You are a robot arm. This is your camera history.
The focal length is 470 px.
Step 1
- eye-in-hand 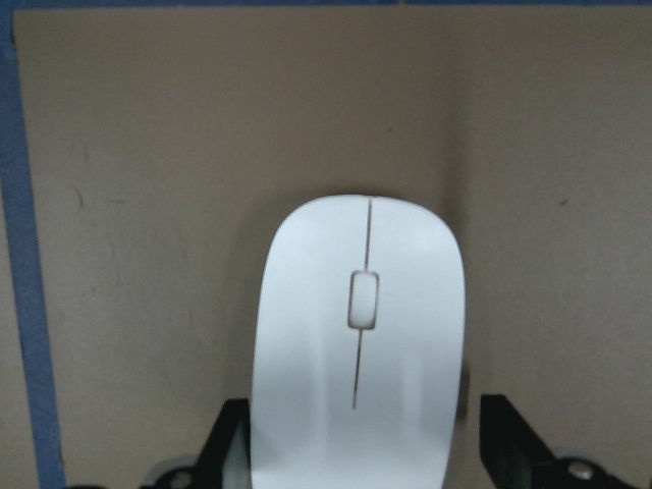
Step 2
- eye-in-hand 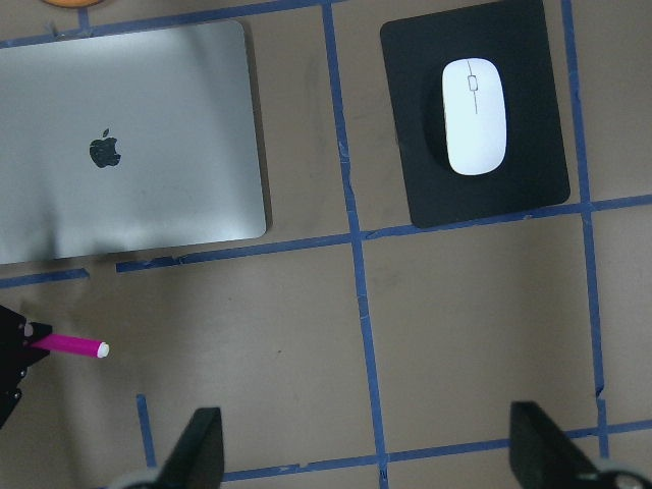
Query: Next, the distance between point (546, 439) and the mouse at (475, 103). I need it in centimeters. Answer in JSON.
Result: {"result_cm": 39.0}
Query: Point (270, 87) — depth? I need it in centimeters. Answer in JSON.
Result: {"result_cm": 47.6}
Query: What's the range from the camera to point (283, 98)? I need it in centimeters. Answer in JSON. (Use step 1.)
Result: {"result_cm": 13.9}
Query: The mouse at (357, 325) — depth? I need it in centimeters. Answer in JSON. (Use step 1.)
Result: {"result_cm": 13.1}
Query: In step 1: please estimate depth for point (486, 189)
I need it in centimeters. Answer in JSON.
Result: {"result_cm": 14.2}
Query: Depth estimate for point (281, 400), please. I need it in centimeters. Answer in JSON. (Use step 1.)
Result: {"result_cm": 13.4}
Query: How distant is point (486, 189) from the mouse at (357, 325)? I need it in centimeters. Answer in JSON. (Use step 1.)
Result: {"result_cm": 5.6}
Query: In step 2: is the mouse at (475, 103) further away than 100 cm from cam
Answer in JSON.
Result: {"result": false}
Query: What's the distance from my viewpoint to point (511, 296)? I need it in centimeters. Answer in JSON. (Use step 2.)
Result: {"result_cm": 49.3}
